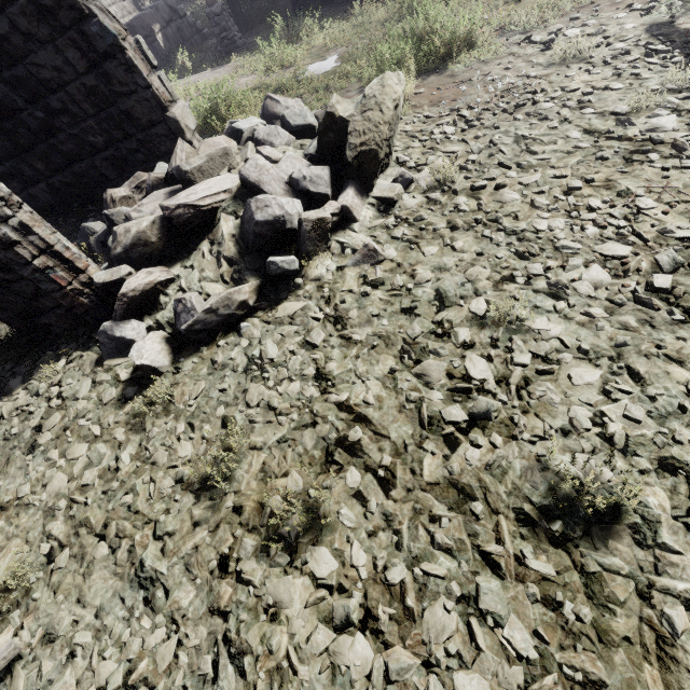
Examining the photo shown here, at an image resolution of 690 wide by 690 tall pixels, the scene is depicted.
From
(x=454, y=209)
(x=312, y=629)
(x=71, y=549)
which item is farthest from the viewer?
(x=454, y=209)

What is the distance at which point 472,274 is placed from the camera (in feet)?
9.70

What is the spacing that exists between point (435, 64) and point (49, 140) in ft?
20.9

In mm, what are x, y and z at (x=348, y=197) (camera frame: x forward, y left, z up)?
(3602, -39, 1536)

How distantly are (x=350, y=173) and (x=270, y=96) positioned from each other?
2438 mm

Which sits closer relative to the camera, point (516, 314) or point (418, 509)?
point (418, 509)

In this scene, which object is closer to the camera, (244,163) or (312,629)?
(312,629)

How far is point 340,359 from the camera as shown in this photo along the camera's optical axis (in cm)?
285

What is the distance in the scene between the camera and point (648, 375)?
216cm

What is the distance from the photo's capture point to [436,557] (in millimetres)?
1921

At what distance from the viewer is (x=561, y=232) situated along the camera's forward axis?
3.00 metres

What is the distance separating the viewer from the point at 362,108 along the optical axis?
11.5 feet

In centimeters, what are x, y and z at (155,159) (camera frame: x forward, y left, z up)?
(562, 308, 303)

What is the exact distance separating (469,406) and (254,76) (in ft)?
32.0

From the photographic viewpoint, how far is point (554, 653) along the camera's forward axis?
160 cm

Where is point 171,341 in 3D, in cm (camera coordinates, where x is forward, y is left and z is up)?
(345, 173, 4)

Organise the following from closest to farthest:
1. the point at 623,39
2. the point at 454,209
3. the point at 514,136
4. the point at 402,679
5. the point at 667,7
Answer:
the point at 402,679 < the point at 454,209 < the point at 514,136 < the point at 623,39 < the point at 667,7

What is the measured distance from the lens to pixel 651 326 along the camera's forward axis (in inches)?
91.6

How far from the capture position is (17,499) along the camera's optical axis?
2.92m

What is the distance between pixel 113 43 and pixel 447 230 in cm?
502

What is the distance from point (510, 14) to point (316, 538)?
29.5 feet

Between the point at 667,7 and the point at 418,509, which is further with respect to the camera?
the point at 667,7

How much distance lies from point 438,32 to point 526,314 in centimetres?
642
